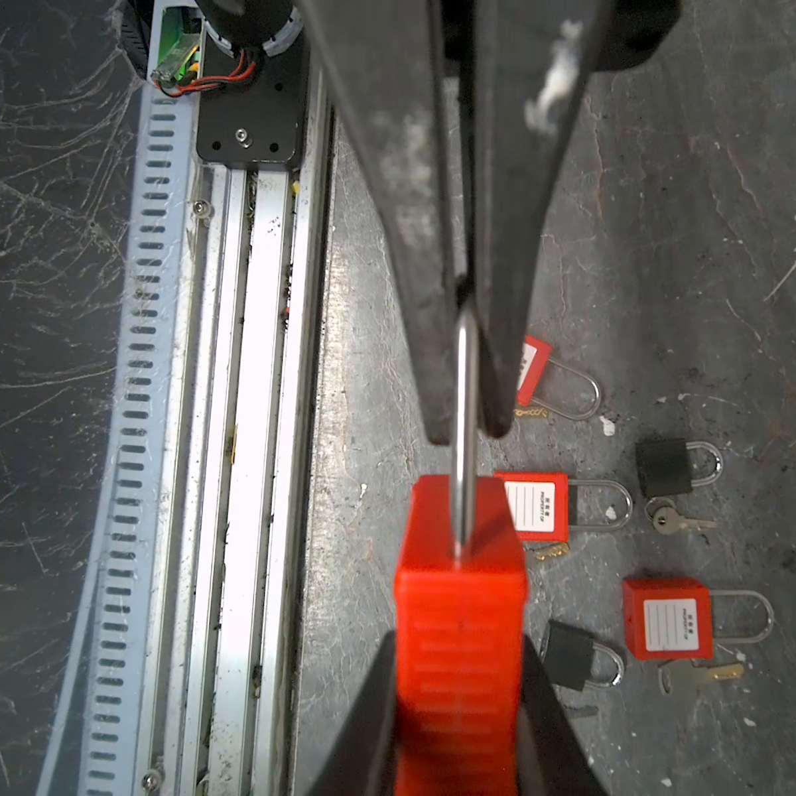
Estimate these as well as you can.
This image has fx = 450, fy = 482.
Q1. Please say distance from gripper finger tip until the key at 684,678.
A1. approximately 25.9 centimeters

